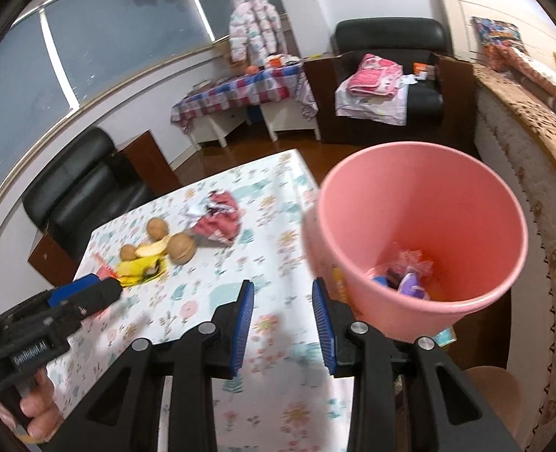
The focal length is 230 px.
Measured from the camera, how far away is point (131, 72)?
123.6cm

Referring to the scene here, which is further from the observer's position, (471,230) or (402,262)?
(402,262)

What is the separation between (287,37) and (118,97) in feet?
4.726

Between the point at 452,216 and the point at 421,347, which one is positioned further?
the point at 452,216

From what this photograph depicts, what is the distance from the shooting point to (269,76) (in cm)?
116.9

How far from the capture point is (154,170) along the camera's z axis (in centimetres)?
102.5

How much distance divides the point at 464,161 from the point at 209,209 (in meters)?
0.333

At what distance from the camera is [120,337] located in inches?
8.44

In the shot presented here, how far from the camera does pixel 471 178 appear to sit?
200mm

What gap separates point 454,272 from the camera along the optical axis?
0.263 meters

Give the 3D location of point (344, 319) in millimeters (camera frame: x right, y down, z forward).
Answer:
(28, 39, 87)

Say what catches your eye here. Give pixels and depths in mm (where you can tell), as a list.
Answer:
- pink bin (421, 238): 314 mm
- round stool (491, 393)

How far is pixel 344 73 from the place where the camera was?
3.409 feet

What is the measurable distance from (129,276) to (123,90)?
1802mm

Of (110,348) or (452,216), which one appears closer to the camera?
(110,348)

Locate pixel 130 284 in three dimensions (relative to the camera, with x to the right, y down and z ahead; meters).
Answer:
(-0.216, 0.084, 0.272)

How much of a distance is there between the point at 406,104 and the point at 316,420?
3.912 feet

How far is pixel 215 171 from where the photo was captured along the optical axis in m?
1.598
